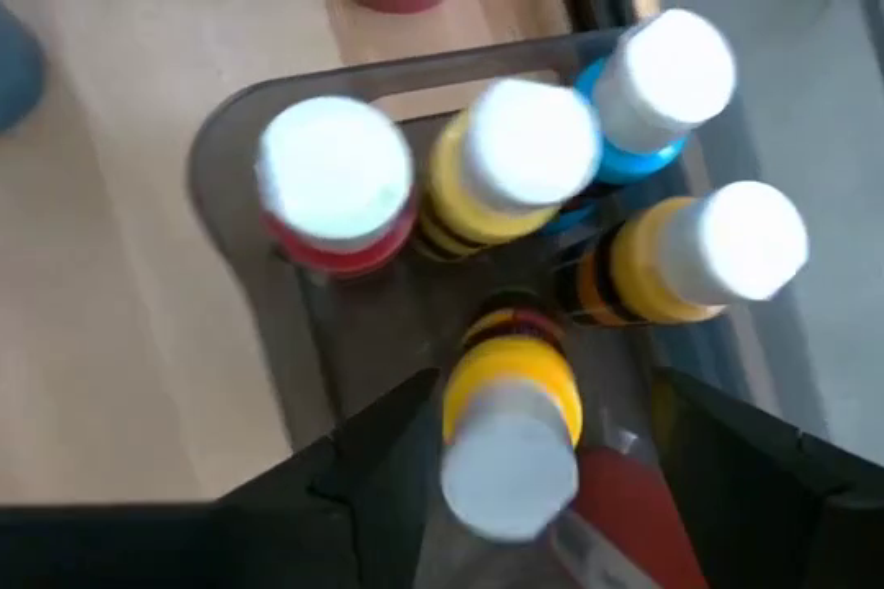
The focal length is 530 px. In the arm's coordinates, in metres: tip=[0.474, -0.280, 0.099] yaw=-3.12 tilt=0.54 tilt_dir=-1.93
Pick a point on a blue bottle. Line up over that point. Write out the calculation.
Blue bottle: pixel (5, 48)
Spot straight below the gripper: (549, 384)
Error right in the picture ≈ -0.152 m
Error up in the picture ≈ 0.101 m
Picture right, in the arm's axes = (cos(yaw), sin(yaw)) = (cos(-3.12), sin(-3.12)) = (-1.000, -0.022)
Picture up, in the arm's axes = (-sin(yaw), cos(yaw)) = (0.022, -1.000)
Move = error right × picture right + error up × picture up = -0.152 × (-1.000, -0.022) + 0.101 × (0.022, -1.000) = (0.154, -0.098) m
Goal = tip + move = (0.474, -0.280) + (0.154, -0.098) = (0.628, -0.378) m
Distance to move = √(0.154² + (-0.098)²) = 0.183 m
Lined up before the move (within 0.02 m)? 0.183 ≥ 0.02, so no
